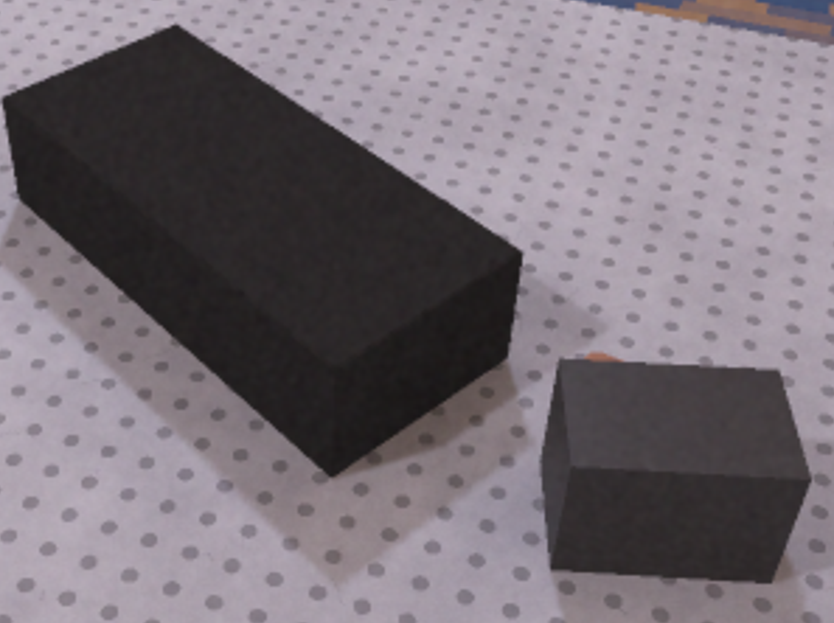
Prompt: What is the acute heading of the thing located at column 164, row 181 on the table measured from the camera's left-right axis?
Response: about 45°

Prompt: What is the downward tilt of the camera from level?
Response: about 43°

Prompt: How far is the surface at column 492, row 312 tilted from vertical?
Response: about 0°

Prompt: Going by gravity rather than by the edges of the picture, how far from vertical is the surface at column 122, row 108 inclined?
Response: about 90°

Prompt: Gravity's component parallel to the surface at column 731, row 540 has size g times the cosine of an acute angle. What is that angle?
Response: about 0°

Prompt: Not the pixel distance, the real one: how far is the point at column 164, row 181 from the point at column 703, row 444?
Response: about 19.6 centimetres

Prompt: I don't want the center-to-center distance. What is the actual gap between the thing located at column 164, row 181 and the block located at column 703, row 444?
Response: about 3.8 centimetres

